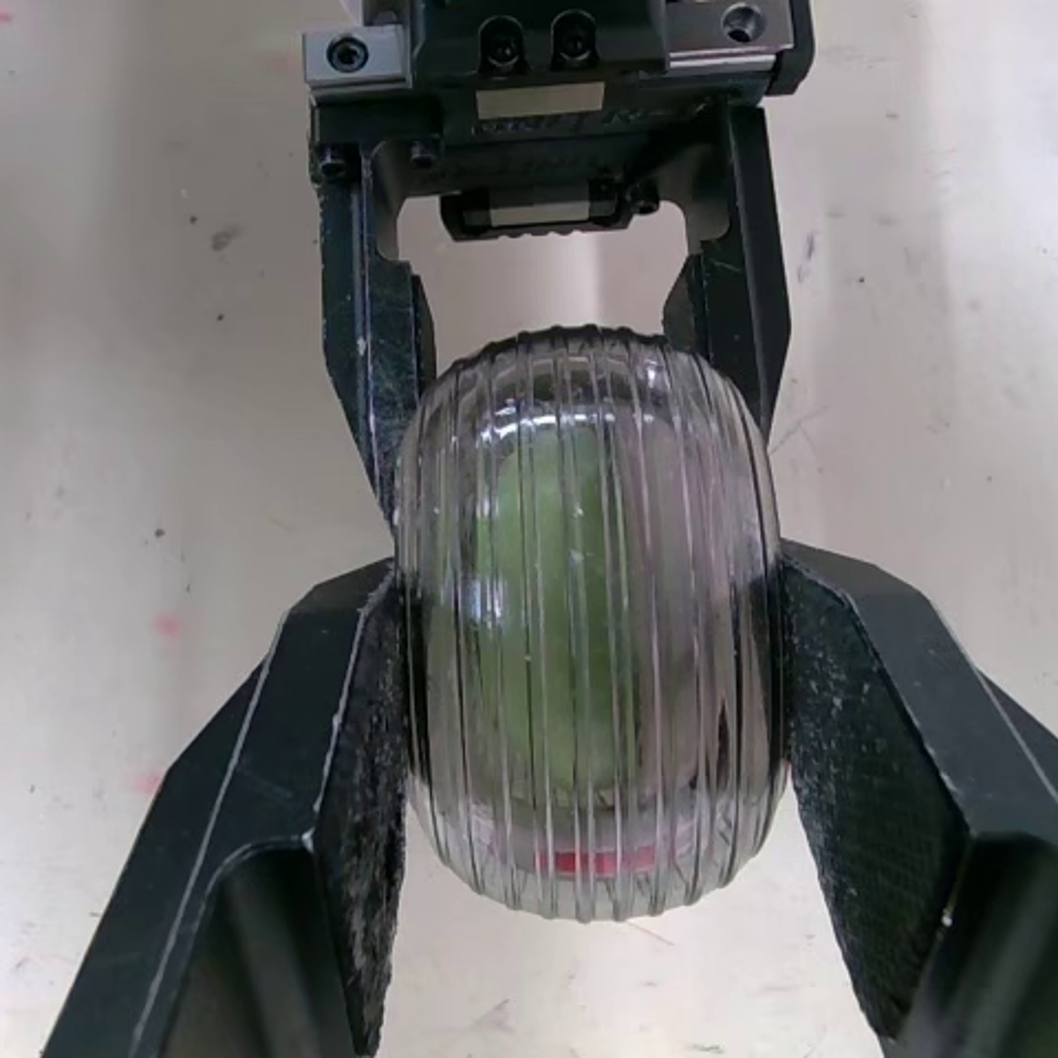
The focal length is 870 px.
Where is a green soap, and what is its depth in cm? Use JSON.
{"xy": [554, 574], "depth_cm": 8.6}
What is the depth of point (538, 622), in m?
0.086
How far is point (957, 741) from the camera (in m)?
0.062
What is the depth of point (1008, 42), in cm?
21.2
